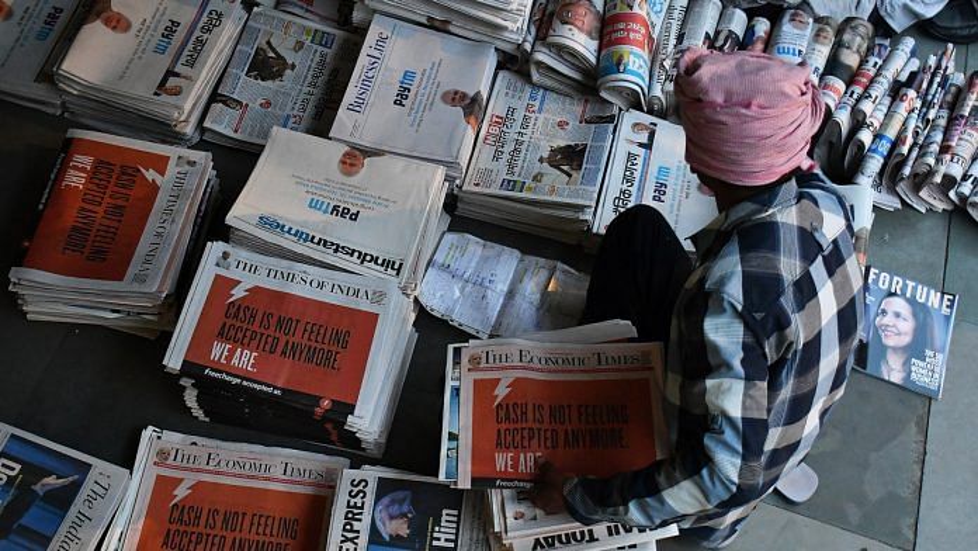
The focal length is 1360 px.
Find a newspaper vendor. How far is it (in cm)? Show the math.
Pixel: (729, 305)
Edges: (692, 533), (776, 61)
Size in the image = √((776 - 692)² + (533 - 61)²) = 479 px
Physical size ≈ 65.3 cm
Distance from the camera = focal length × physical size / size in the image = 1360 × 65.3 / 479 = 185.4 cm
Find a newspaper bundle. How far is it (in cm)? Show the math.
Pixel: (295, 343)
Edges: (188, 304), (402, 380)
Size in the image = √((402 - 188)² + (380 - 304)²) = 227 px
Physical size ≈ 37.1 cm
Distance from the camera = focal length × physical size / size in the image = 1360 × 37.1 / 227 = 222.3 cm
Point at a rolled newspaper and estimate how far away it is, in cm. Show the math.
Pixel: (884, 79)
Edges: (853, 127), (912, 38)
Size in the image = √((912 - 853)² + (127 - 38)²) = 107 px
Physical size ≈ 21.2 cm
Distance from the camera = focal length × physical size / size in the image = 1360 × 21.2 / 107 = 269.5 cm
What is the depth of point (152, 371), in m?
2.38
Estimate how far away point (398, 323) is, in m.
2.28
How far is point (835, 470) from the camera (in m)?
2.41
